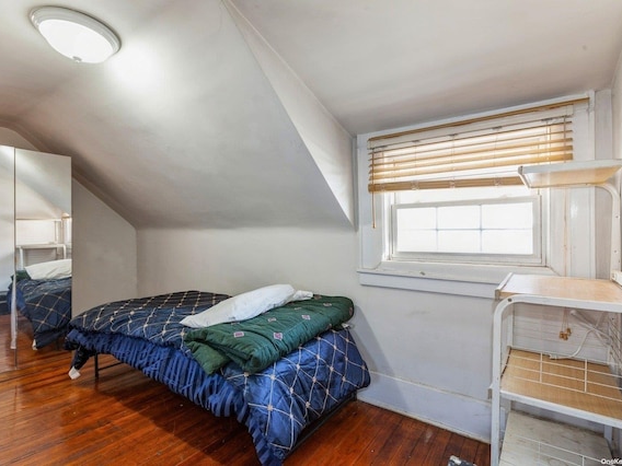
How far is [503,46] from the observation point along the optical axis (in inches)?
54.9

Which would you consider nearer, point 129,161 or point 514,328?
point 514,328

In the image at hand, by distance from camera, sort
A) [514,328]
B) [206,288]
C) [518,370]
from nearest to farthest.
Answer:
[518,370], [514,328], [206,288]

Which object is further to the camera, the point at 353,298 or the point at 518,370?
the point at 353,298

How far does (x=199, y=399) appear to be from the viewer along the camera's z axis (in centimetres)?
164

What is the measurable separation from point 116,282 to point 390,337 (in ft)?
10.7

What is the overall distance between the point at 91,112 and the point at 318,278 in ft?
6.62

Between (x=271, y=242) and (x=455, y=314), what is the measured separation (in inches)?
57.9

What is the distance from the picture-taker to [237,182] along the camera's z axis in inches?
94.0

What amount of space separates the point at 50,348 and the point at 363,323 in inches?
119

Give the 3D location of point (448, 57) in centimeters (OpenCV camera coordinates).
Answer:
(60, -77, 149)

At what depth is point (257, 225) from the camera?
280 cm

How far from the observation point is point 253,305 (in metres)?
1.90

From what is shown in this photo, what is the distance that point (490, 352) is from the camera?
1.85 meters

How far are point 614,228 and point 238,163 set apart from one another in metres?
1.98

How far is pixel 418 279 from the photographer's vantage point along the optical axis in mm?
2043

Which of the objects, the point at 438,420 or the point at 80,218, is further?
the point at 80,218

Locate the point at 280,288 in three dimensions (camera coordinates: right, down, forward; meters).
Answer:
(-0.20, 0.37, 2.19)

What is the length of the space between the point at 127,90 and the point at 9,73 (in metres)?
0.80

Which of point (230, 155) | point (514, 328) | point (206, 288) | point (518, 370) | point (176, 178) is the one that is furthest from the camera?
point (206, 288)

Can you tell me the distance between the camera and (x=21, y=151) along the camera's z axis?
2780 mm

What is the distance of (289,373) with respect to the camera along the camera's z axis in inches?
60.5

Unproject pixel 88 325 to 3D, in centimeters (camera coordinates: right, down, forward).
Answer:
(-155, 64, 223)
